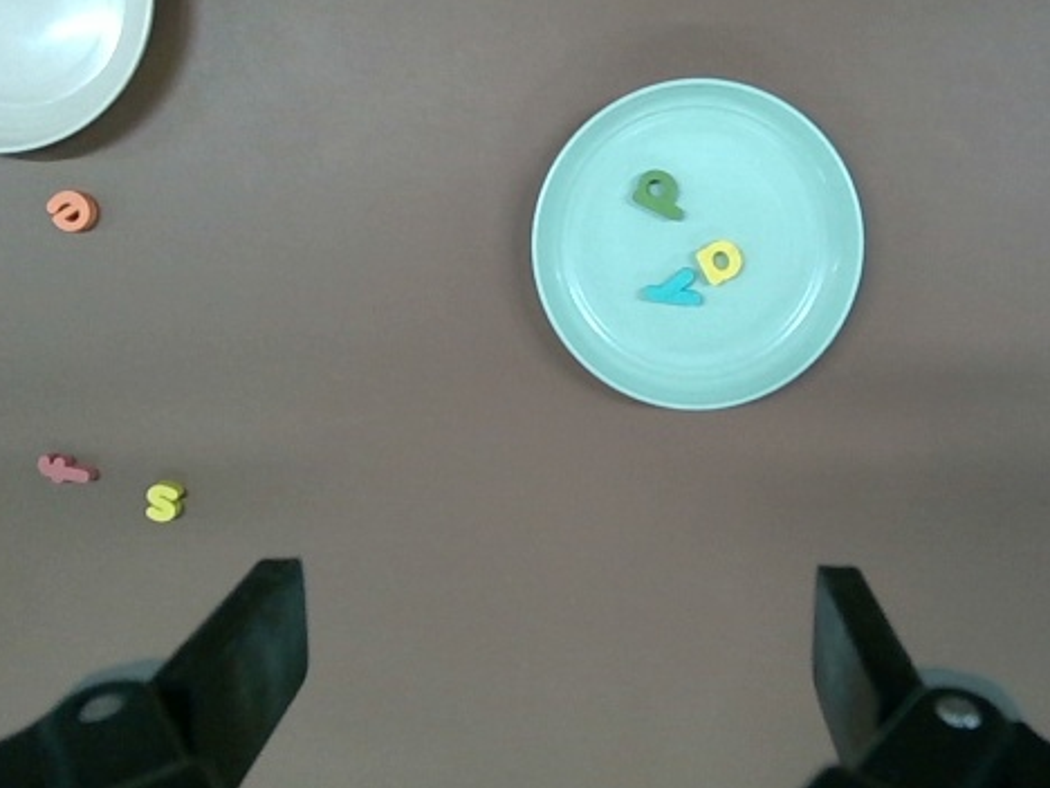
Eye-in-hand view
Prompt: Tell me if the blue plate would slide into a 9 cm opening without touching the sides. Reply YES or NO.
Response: NO

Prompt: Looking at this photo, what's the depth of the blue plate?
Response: 53.6 cm

